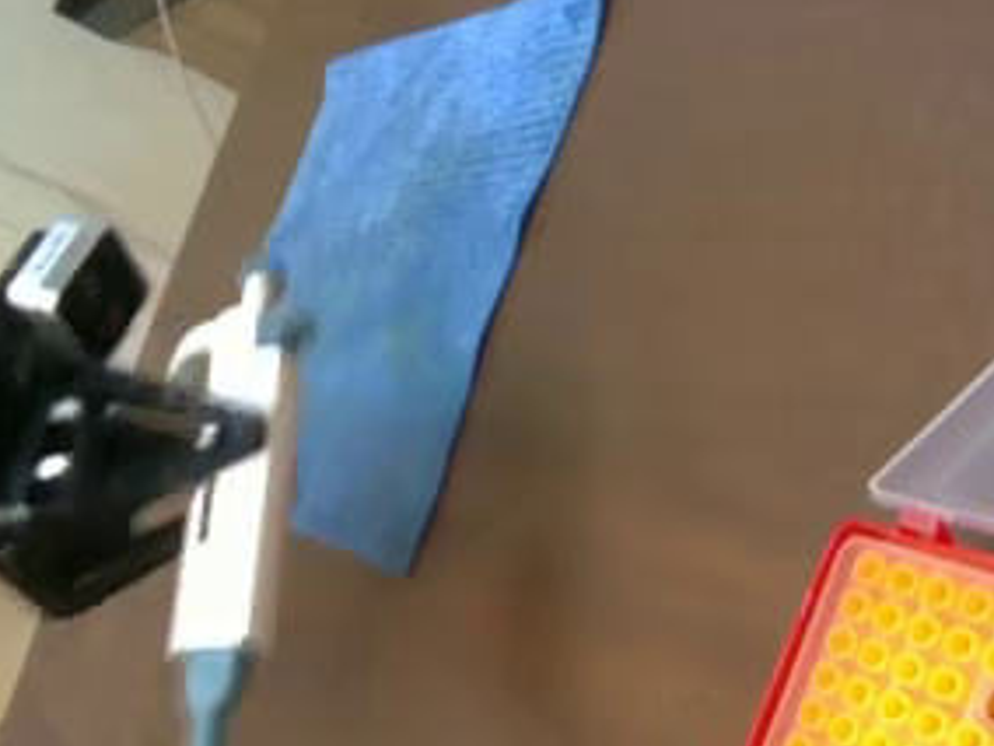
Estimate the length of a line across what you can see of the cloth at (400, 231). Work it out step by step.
Real size ~ 30.3 cm
Edges: (295, 527), (477, 16)
Size in pixels = sqrt((477 - 295)**2 + (527 - 16)**2) = 542 px
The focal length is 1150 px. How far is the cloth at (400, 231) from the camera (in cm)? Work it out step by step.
Depth = focal length * real size / size in pixels = 1150 * 30.3 / 542 = 64.3 cm
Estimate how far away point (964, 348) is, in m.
0.33
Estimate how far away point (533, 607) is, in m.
0.45
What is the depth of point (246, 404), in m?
0.38
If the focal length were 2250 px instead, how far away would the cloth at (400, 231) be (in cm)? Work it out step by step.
Depth = focal length * real size / size in pixels = 2250 * 30.3 / 542 = 125.8 cm
